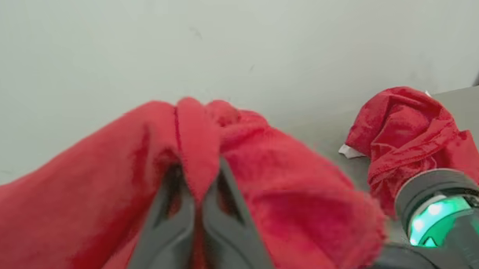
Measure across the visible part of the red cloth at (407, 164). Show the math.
Real span ≈ 14.2 cm
Opposite edges: (369, 184), (469, 133)
Span in the image = √((469 - 369)² + (184 - 133)²) = 112 px
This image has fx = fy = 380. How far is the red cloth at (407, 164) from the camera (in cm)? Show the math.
Distance from the camera = focal length × real span / span in the image = 380 × 14.2 / 112 = 48.2 cm
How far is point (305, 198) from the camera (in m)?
0.105
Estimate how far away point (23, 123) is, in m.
0.625
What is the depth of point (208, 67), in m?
0.774
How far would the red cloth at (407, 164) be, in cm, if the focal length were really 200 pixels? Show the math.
Distance from the camera = focal length × real span / span in the image = 200 × 14.2 / 112 = 25.4 cm
